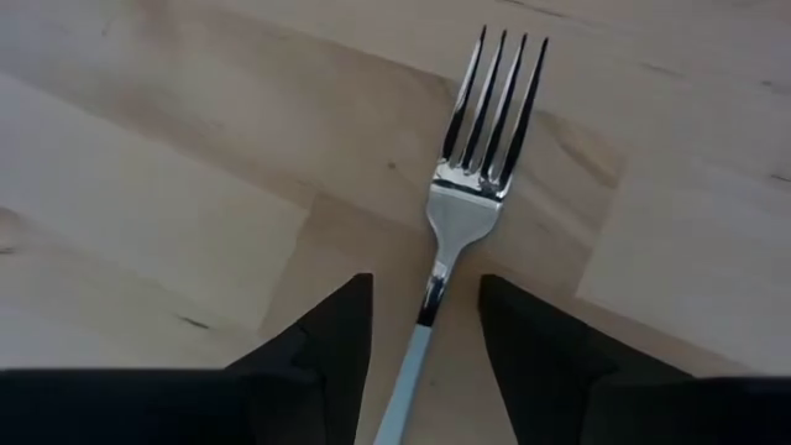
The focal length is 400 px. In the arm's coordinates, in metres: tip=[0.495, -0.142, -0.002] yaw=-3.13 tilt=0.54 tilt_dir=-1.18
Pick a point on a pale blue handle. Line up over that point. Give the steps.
Pale blue handle: pixel (408, 383)
Going straight down, the gripper lands at: (435, 296)
Gap right in the image: about -0.007 m
Gap up in the image: about -0.024 m
Image right, in the arm's axes = (cos(yaw), sin(yaw)) = (cos(-3.13), sin(-3.13)) = (-1.000, -0.012)
Image up, in the arm's axes = (-sin(yaw), cos(yaw)) = (0.012, -1.000)
Move = gap right * image right + gap up * image up = -0.007 * (-1.000, -0.012) + (-0.024) * (0.012, -1.000) = (0.007, 0.024) m
Goal = tip + move = (0.495, -0.142) + (0.007, 0.024) = (0.502, -0.118) m
Length of the move = sqrt(0.007^2 + 0.024^2) = 0.025 m
Lined up to begin with (within 0.02 m)? 0.025 >= 0.02, so no
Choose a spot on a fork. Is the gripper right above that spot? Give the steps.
Fork: pixel (475, 186)
Going straight down, the gripper lands at: (435, 296)
Gap right in the image: about 0.011 m
Gap up in the image: about 0.030 m
Image right, in the arm's axes = (cos(yaw), sin(yaw)) = (cos(-3.13), sin(-3.13)) = (-1.000, -0.012)
Image up, in the arm's axes = (-sin(yaw), cos(yaw)) = (0.012, -1.000)
Move = gap right * image right + gap up * image up = 0.011 * (-1.000, -0.012) + 0.030 * (0.012, -1.000) = (-0.011, -0.030) m
Goal = tip + move = (0.495, -0.142) + (-0.011, -0.030) = (0.484, -0.172) m
Length of the move = sqrt((-0.011)^2 + (-0.030)^2) = 0.032 m
Lined up (within 0.02 m)? 0.032 >= 0.02, so no
